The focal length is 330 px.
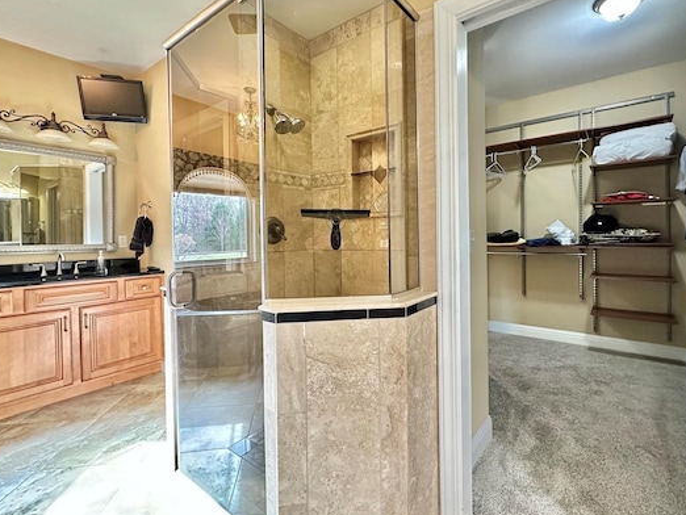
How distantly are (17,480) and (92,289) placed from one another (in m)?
1.26

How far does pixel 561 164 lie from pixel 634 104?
71 cm

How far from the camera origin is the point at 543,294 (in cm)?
341

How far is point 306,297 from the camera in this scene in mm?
1345

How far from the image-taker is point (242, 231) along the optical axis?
1.76m

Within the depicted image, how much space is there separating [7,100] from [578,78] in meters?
4.69

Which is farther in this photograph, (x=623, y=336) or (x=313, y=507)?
(x=623, y=336)

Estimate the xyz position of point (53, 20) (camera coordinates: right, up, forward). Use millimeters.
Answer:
(-1982, 1634, 2299)

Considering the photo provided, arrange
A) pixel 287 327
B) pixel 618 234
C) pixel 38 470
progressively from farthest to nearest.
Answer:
1. pixel 618 234
2. pixel 38 470
3. pixel 287 327

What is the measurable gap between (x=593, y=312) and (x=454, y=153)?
9.17ft

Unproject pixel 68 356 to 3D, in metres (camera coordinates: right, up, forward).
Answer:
(-1.97, -0.71, 2.55)

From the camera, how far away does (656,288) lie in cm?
282

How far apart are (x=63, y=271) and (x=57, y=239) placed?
0.26m

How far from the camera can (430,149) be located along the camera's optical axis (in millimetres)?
1270

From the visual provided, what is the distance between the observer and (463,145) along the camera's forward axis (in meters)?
1.23

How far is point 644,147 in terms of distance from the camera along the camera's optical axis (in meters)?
2.53

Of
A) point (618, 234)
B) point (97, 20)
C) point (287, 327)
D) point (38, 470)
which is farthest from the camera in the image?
point (618, 234)

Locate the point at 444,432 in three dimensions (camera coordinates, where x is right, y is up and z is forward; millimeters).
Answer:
(398, -674, 1311)

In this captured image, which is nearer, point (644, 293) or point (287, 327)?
point (287, 327)

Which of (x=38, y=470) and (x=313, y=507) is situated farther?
(x=38, y=470)

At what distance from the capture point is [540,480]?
1558 mm

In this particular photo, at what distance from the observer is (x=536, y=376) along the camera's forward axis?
2.60 meters

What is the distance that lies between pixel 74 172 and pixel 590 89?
183 inches
